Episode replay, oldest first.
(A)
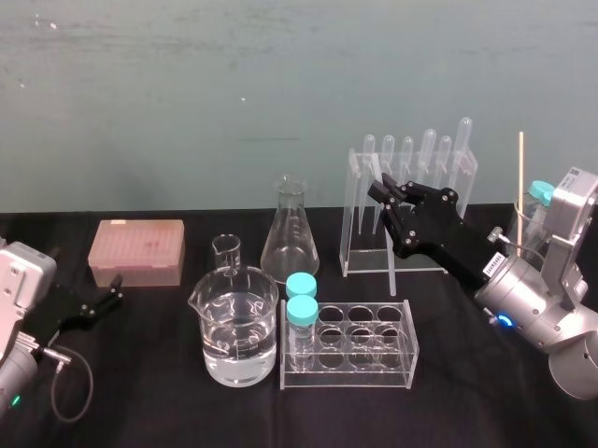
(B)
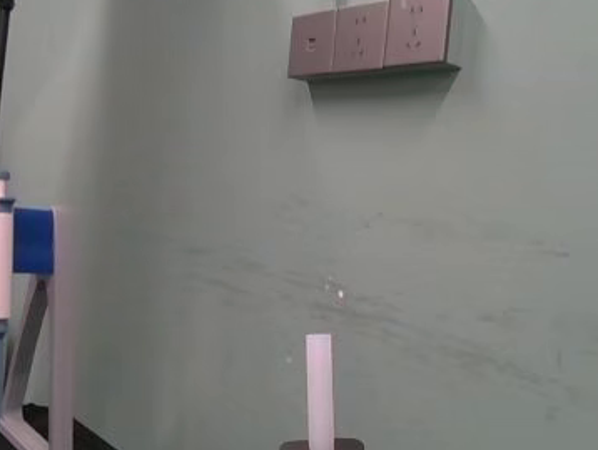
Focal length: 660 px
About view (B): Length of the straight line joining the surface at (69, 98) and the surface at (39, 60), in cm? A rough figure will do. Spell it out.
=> Twenty-three centimetres.
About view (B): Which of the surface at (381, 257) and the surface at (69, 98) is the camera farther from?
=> The surface at (69, 98).
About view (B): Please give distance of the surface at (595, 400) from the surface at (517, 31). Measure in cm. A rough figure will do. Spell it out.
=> Thirty-nine centimetres.
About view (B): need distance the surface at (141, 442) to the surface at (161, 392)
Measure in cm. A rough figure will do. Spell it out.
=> Twelve centimetres.
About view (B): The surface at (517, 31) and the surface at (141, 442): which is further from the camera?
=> The surface at (141, 442).
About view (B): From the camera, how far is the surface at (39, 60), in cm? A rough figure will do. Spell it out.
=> One hundred sixty-eight centimetres.
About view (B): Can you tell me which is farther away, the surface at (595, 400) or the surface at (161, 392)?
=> The surface at (161, 392).
